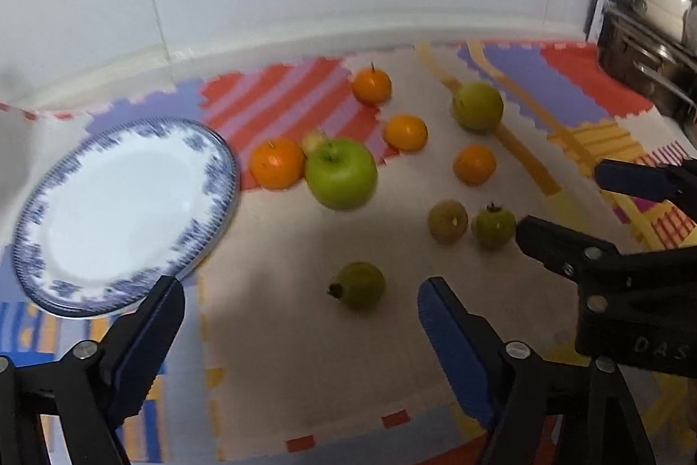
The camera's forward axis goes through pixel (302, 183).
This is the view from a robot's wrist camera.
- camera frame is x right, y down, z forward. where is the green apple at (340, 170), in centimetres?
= (2.5, -1.2, 21.9)
